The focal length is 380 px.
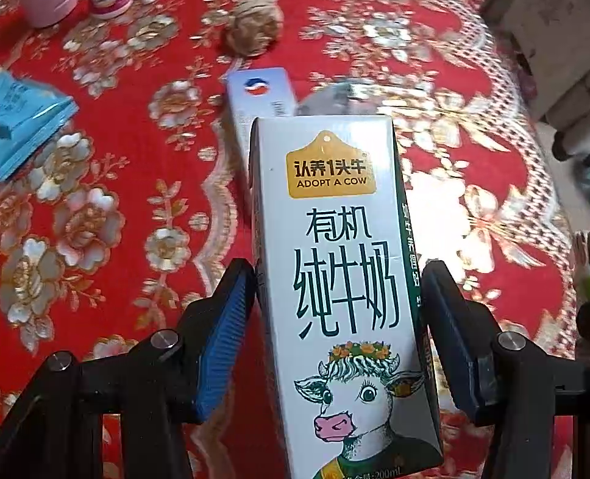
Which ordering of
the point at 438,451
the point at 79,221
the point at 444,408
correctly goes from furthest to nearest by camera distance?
the point at 79,221
the point at 444,408
the point at 438,451

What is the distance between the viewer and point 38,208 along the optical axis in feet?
0.744

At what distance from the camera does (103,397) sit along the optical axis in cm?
7.3

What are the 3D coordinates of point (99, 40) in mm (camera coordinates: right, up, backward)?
(-201, 185, -298)

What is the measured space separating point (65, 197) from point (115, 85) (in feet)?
0.356

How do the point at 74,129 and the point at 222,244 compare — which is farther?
the point at 74,129

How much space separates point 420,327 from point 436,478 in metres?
0.145

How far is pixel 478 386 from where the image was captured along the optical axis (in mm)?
70

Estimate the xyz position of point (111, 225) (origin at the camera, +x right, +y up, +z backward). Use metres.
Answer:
(-0.121, 0.006, -0.228)

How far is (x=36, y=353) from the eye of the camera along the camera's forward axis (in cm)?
19.0

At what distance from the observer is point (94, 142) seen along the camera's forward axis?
25.1 cm

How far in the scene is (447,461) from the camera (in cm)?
18.2

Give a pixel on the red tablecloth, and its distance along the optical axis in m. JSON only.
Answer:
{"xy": [130, 147], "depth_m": 0.252}

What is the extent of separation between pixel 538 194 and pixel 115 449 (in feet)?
1.147

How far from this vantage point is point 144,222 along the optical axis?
0.230 metres

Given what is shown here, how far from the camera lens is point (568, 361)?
0.230 feet

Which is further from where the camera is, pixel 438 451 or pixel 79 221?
pixel 79 221

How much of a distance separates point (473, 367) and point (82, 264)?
22.6 centimetres
